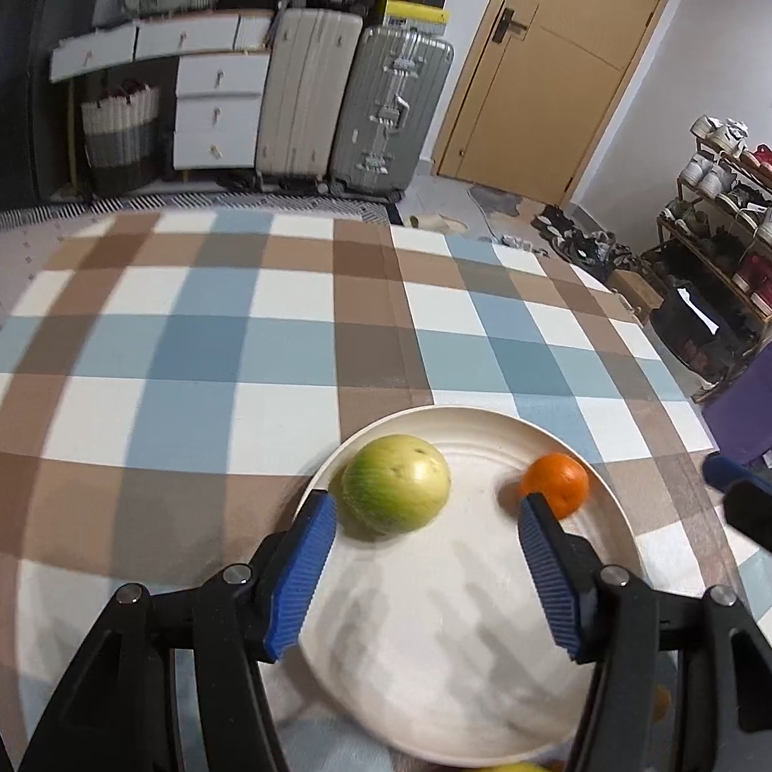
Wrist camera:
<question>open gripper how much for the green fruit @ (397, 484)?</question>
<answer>About 4.8 centimetres.</answer>
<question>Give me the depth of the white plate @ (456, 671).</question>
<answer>About 15.4 centimetres.</answer>
